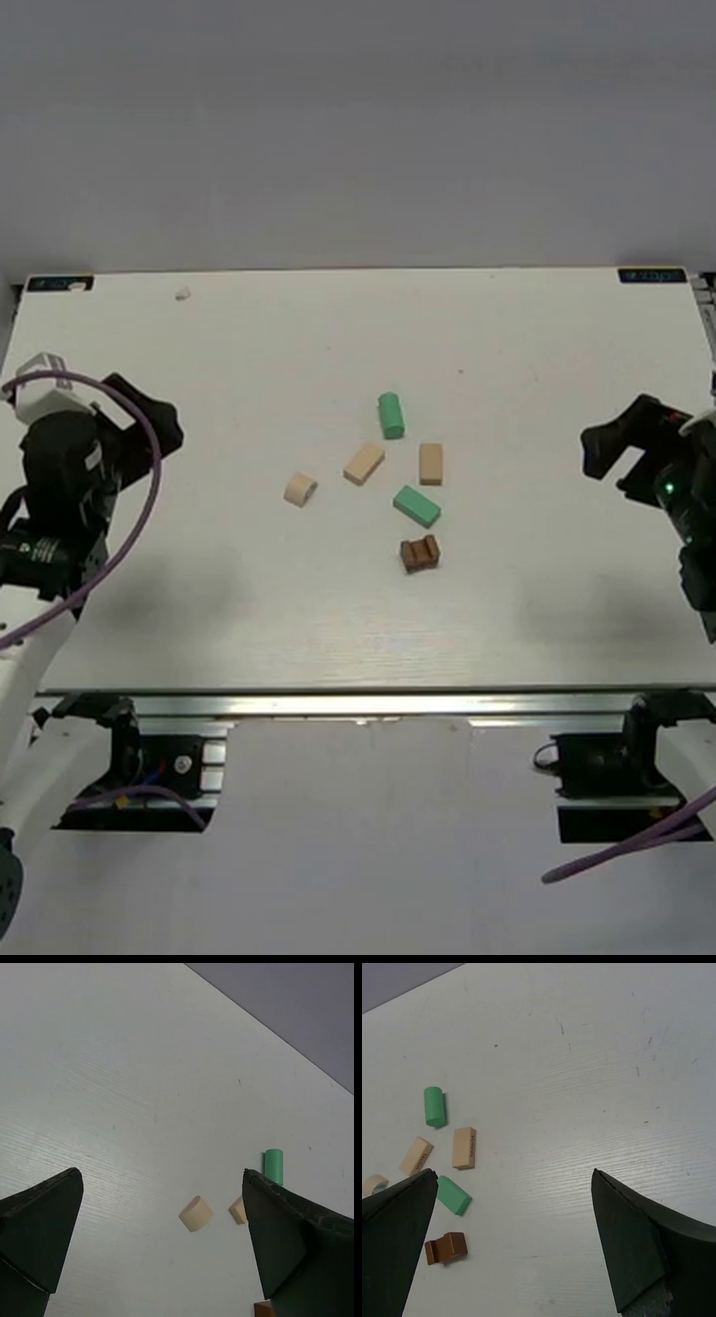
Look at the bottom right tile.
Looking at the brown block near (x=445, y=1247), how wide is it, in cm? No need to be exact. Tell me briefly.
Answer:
3 centimetres
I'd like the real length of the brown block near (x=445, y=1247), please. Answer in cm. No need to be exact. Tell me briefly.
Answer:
Maybe 5 centimetres.
